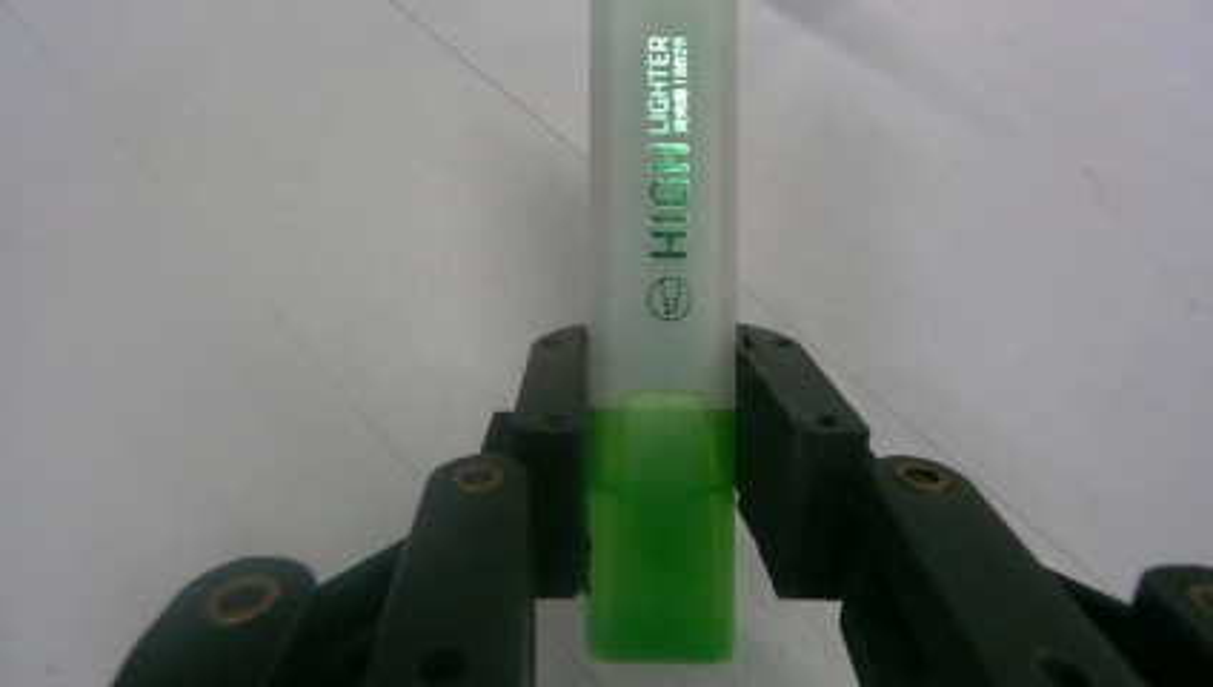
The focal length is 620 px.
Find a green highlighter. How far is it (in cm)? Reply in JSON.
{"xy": [662, 41], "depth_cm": 8.8}
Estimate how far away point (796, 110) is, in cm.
17.8
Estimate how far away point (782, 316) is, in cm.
16.0
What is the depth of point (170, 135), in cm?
19.2
